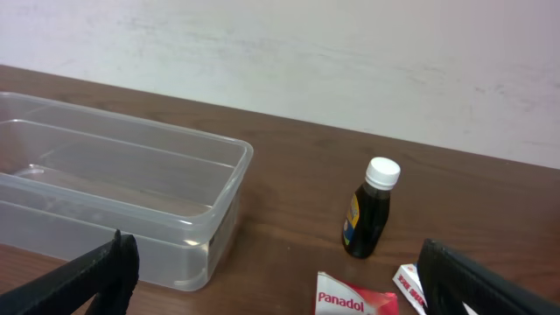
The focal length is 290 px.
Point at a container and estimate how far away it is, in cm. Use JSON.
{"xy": [106, 171], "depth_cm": 35.1}
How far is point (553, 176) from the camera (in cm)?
54.8
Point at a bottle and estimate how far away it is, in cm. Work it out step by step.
Position in the image: (368, 211)
Edges: (352, 200), (387, 213)
Size in pixels = √((387 − 352)² + (213 − 200)²) = 37 px
True size ≈ 3.7 cm
Depth = focal length × true size ÷ size in pixels = 290 × 3.7 ÷ 37 = 29.0 cm
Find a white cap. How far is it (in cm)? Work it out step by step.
Position in the image: (383, 170)
Edges: (367, 167), (396, 179)
Size in pixels = √((396 − 367)² + (179 − 167)²) = 31 px
True size ≈ 2.9 cm
Depth = focal length × true size ÷ size in pixels = 290 × 2.9 ÷ 31 = 27.1 cm
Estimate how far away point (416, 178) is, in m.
0.48
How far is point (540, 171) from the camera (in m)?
0.56
